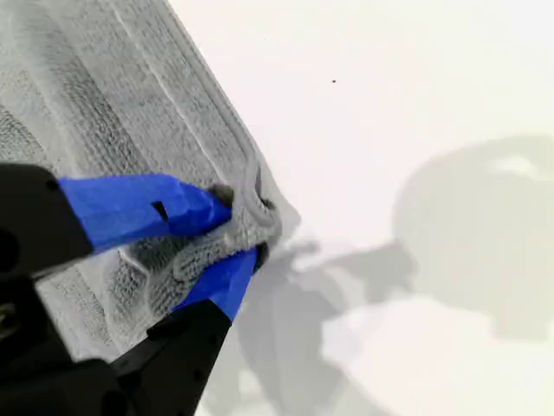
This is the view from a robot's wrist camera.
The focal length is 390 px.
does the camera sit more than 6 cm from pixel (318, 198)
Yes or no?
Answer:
Yes.
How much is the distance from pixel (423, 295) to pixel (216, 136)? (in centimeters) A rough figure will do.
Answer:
roughly 9 cm
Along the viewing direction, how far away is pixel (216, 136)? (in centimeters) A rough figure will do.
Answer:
About 13 cm.
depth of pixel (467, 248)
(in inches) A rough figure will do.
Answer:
5 in, roughly.
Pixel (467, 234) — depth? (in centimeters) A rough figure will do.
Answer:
Roughly 13 cm.
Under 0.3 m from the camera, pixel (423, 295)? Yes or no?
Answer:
Yes.
